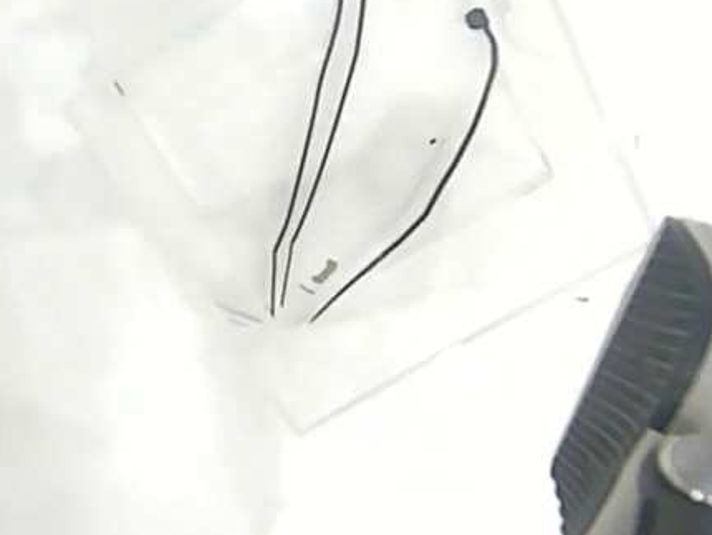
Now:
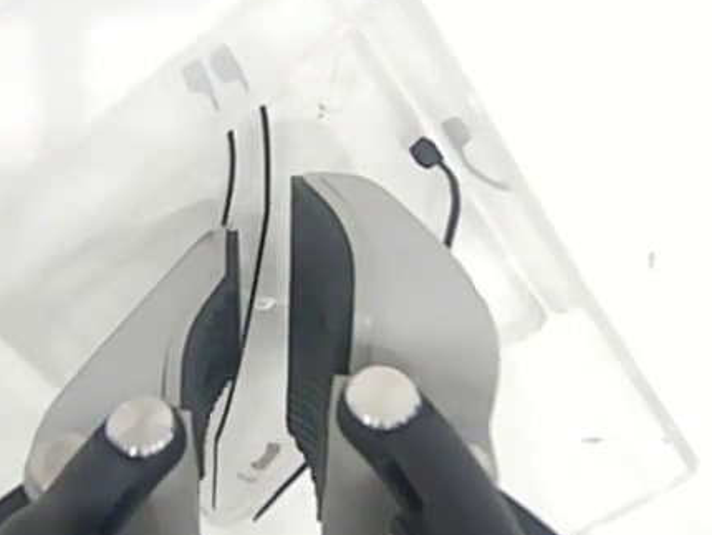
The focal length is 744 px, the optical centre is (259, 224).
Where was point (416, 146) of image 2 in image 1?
[470, 14]
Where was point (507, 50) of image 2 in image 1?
out of view
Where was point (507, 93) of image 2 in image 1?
out of view
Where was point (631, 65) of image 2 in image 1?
out of view
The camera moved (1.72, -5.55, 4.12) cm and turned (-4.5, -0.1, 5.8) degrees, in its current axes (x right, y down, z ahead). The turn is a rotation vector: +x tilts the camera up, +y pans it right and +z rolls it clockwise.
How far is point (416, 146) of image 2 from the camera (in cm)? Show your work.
Match in image 1: (470, 14)
Lens distortion: small
Corrected for the turn = (470, 14) rotated by (4.5, 0.1, -5.8) degrees = (451, -72)
Disparity in y = -72 - 146 = -218 px
Pixels from centre = -72 - 224 = -296 px
Depth = (focal length · move down - pixels from centre · move ahead) / disparity = (744 · (-5.55) - (-296) · 4.12) / (-218) = (-4129.2 - (-1219.52)) / (-218) = -2909.68 / (-218) = 13.3 cm
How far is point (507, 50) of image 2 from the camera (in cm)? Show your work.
Match in image 1: out of view, so can't triangulate
Depth by eye ≈ 12.8 cm
